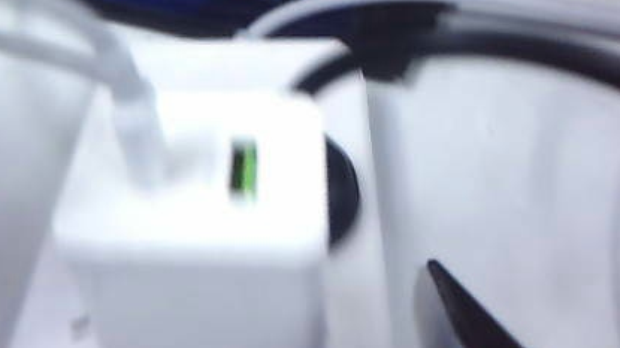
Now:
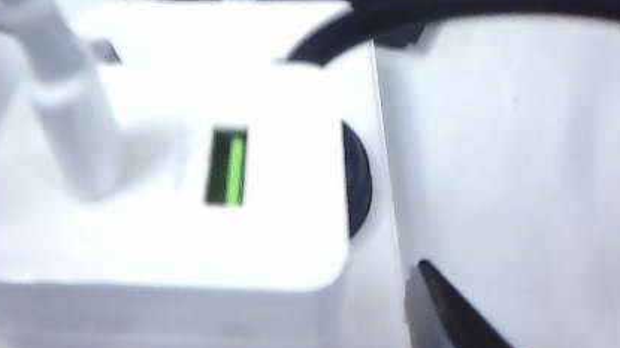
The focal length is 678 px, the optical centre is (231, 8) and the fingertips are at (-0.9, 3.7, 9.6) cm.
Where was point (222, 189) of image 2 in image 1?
[237, 184]
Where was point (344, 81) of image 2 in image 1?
[336, 108]
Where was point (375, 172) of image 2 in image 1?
[363, 186]
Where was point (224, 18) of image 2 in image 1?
[236, 54]
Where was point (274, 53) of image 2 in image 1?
[275, 83]
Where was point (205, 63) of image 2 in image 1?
[222, 93]
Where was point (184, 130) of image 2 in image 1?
[210, 141]
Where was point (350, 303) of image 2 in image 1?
[341, 298]
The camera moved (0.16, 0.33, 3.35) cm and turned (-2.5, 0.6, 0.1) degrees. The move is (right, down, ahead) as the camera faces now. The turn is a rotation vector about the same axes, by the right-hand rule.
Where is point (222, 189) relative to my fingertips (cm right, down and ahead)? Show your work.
Match in image 1: (237, 184)
Lens distortion: small
Without the rotation = (237, 184) rotated by (2.5, -0.6, -0.1) degrees = (230, 153)
Shift in y = 153 − 189 = -36 px
Pixels from centre = 153 − 8 = 145 px
Depth = (focal length × move down − pixels from centre × move ahead) ÷ shift = (678 × 0.33 − 145 × 3.35) ÷ (-36) = (223.74 − 485.75) ÷ (-36) = -262.01 ÷ (-36) = 7.3 cm
Right of the camera = (x − centre x) × depth ÷ focal length = (222 − 231) × 7.3 ÷ 678 = -0.1 cm
Down from the camera = (y − centre y) × depth ÷ focal length = (189 − 8) × 7.3 ÷ 678 = 1.9 cm
From the fingertips = (right, down, depth) − fingertips = (-0.1, 1.9, 7.3) − (-0.9, 3.7, 9.6) = (0.8, -1.8, -2.3) cm
Would the fingertips close on that exact spot? no
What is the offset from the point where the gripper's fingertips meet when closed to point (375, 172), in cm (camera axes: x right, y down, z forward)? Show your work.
Match in image 1: (363, 186)
Lens distortion: small
Without the rotation = (363, 186) rotated by (2.5, -0.6, -0.1) degrees = (355, 154)
Shift in x = 355 − 375 = -20 px
Pixels from centre = 355 − 231 = 124 px
Depth = (focal length × move right − pixels from centre × move ahead) ÷ shift = (678 × 0.16 − 124 × 3.35) ÷ (-20) = (108.48 − 415.4) ÷ (-20) = -306.92 ÷ (-20) = 15.3 cm
Right of the camera = (x − centre x) × depth ÷ focal length = (375 − 231) × 15.3 ÷ 678 = 3.2 cm
Down from the camera = (y − centre y) × depth ÷ focal length = (172 − 8) × 15.3 ÷ 678 = 3.7 cm
From the fingertips = (right, down, depth) − fingertips = (3.2, 3.7, 15.3) − (-0.9, 3.7, 9.6) = (4.1, 0.0, 5.7) cm
Would the fingertips close on that exact spot? no
